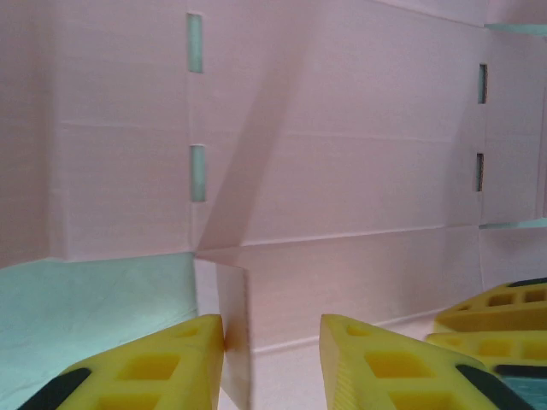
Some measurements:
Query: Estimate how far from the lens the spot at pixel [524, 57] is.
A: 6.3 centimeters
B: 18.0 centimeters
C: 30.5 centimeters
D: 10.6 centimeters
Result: B
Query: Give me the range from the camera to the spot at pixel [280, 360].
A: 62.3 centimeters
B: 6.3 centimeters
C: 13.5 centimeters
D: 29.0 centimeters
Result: C
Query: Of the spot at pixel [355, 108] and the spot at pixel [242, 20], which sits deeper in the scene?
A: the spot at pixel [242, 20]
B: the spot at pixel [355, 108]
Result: B
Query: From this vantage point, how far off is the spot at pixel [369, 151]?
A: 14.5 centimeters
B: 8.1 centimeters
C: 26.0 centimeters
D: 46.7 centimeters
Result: A
